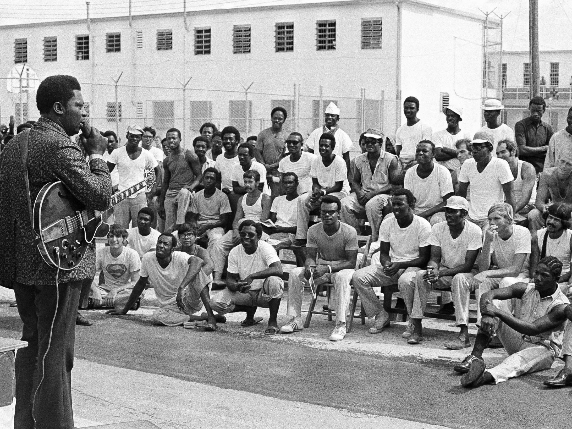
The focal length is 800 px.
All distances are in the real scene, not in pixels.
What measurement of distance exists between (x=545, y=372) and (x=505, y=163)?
10.4ft

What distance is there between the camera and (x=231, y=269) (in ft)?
30.6

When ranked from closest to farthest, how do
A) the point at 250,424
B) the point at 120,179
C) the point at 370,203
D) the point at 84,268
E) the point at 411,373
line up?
the point at 84,268
the point at 250,424
the point at 411,373
the point at 370,203
the point at 120,179

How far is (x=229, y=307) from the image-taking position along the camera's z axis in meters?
9.17

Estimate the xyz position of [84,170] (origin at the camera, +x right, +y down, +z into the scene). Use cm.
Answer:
(-103, -22, 409)

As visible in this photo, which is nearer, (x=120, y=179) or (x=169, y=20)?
(x=120, y=179)

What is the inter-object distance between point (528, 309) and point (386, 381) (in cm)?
161

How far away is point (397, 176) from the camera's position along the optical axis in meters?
10.6

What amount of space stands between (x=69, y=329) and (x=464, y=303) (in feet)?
16.3

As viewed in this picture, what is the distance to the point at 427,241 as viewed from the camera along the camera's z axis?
878 centimetres

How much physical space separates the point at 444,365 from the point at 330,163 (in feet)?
14.3

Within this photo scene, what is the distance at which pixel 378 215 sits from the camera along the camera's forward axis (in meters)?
10.4

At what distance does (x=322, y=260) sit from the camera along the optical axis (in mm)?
9345

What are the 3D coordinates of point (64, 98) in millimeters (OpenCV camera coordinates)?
(-1162, -608, 4196)

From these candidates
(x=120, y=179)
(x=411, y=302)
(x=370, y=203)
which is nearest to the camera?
(x=411, y=302)

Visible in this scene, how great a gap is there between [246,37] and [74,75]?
29.3 feet

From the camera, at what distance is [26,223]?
4.12 m

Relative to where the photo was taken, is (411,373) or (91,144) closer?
(91,144)

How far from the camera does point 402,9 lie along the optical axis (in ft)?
95.3

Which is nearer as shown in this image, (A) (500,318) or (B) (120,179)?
(A) (500,318)

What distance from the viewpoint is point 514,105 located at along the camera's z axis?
43.9 metres

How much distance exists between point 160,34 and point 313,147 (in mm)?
21778

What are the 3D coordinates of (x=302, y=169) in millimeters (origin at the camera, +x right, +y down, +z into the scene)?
(233, -657, 11563)
